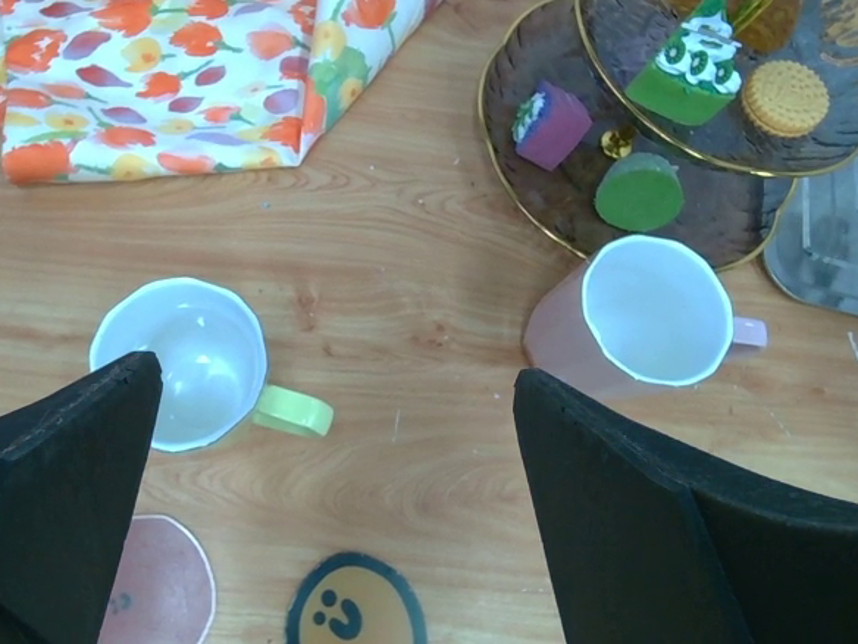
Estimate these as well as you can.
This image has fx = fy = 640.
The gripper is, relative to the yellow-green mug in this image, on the right.
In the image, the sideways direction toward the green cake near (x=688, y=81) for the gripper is right.
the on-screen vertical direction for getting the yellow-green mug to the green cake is up
